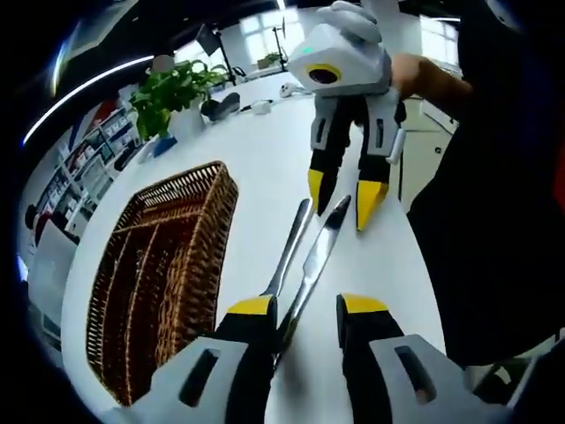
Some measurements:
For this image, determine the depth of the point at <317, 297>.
15.4 centimeters
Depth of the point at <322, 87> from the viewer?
13.3 centimeters
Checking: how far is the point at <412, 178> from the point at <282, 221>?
130.2 centimeters
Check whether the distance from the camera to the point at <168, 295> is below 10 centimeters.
No
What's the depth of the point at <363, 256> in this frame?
16.9 centimeters
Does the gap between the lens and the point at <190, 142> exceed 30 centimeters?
Yes
